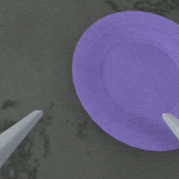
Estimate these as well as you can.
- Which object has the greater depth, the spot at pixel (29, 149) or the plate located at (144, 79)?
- Farther: the plate located at (144, 79)
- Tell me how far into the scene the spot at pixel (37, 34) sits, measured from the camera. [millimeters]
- Roughly 289 millimeters from the viewpoint.
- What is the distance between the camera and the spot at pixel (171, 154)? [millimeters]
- 251 millimeters.
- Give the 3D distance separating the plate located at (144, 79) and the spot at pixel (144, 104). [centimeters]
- ~3.6 centimeters
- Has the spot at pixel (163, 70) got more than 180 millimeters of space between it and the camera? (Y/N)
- Y
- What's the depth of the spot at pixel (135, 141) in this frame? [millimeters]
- 230 millimeters or so.
